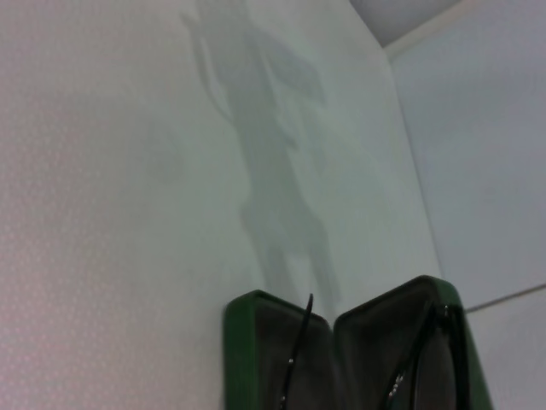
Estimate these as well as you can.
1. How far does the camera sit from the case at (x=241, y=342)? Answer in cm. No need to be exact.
Close to 20 cm.
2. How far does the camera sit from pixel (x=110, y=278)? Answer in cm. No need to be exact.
Close to 17 cm.
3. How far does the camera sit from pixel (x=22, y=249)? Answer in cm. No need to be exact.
Close to 15 cm.
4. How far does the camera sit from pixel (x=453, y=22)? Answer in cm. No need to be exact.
Close to 57 cm.
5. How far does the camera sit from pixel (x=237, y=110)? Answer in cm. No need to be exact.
Close to 28 cm.
